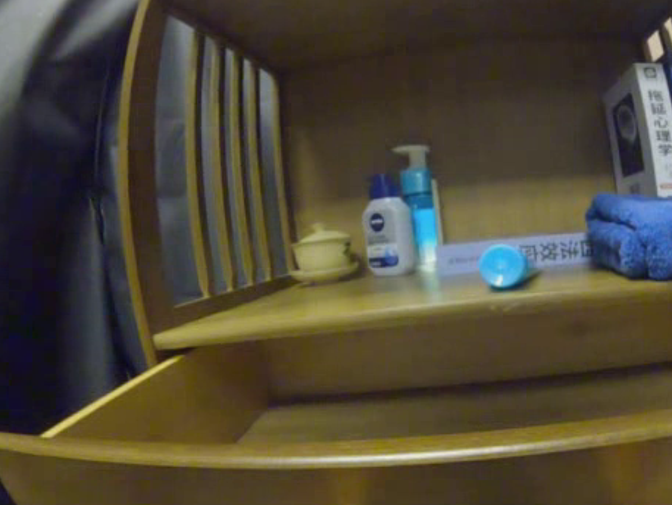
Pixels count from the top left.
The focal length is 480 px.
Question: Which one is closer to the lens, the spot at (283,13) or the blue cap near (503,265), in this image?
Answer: the blue cap near (503,265)

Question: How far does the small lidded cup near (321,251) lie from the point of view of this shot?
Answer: 581 millimetres

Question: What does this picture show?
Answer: It shows a wooden shelf holding a lidded cup, bottles, books and a blue cloth, above an open, empty-looking drawer.

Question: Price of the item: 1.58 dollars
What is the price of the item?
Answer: The item's price is 1.58 dollars.

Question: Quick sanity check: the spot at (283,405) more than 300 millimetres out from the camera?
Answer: yes

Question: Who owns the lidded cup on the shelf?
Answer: Can't tell from the photo.

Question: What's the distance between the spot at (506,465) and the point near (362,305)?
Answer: 233 millimetres

